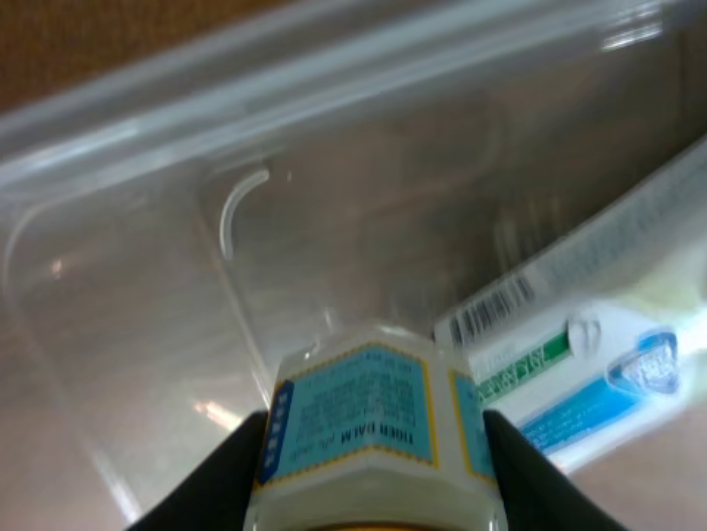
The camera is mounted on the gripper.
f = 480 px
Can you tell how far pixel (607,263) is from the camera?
11.1 cm

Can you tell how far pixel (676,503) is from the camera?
16.4 cm

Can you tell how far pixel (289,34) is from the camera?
13.3 cm

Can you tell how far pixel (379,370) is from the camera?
8.0 cm

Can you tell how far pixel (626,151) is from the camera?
12.8 cm

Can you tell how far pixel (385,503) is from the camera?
6.5 cm

